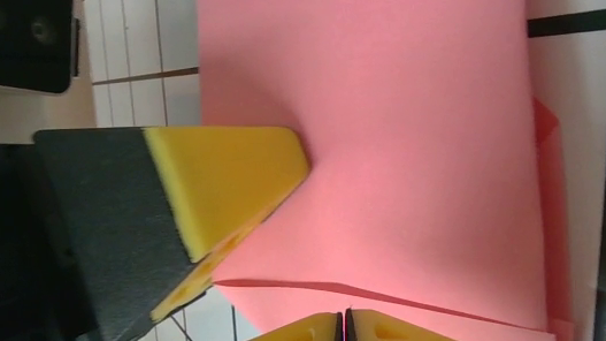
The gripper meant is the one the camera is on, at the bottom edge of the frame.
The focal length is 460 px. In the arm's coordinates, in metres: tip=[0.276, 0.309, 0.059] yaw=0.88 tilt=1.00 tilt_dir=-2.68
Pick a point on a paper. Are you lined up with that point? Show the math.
Paper: pixel (370, 35)
Going straight down, the gripper lands at: (462, 292)
Offset right in the image ≈ -0.028 m
Offset up in the image ≈ 0.067 m
Image right, in the arm's axes = (cos(yaw), sin(yaw)) = (cos(0.88), sin(0.88)) = (0.637, 0.771)
Image up, in the arm's axes = (-sin(yaw), cos(yaw)) = (-0.771, 0.637)
Move = offset right · image right + offset up · image up = -0.028 · (0.637, 0.771) + 0.067 · (-0.771, 0.637) = (-0.069, 0.021) m
Target = tip + move = (0.276, 0.309) + (-0.069, 0.021) = (0.207, 0.330) m
Distance to move = √((-0.069)² + 0.021²) = 0.072 m
Lined up (within 0.02 m)? 0.072 ≥ 0.02, so no
